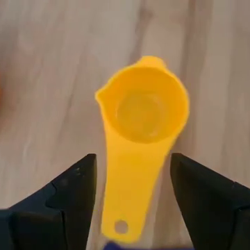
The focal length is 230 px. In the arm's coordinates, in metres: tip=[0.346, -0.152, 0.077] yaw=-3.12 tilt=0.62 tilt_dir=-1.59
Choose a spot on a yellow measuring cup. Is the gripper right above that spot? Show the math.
Yellow measuring cup: pixel (143, 110)
Spot straight below the gripper: (123, 173)
Error right in the picture ≈ 0.021 m
Error up in the picture ≈ 0.057 m
Picture right, in the arm's axes = (cos(yaw), sin(yaw)) = (cos(-3.12), sin(-3.12)) = (-1.000, -0.022)
Picture up, in the arm's axes = (-sin(yaw), cos(yaw)) = (0.022, -1.000)
Move = error right × picture right + error up × picture up = 0.021 × (-1.000, -0.022) + 0.057 × (0.022, -1.000) = (-0.020, -0.057) m
Target = tip + move = (0.346, -0.152) + (-0.020, -0.057) = (0.326, -0.209) m
Length of the move = √((-0.020)² + (-0.057)²) = 0.060 m
Lined up (within 0.02 m)? 0.060 ≥ 0.02, so no
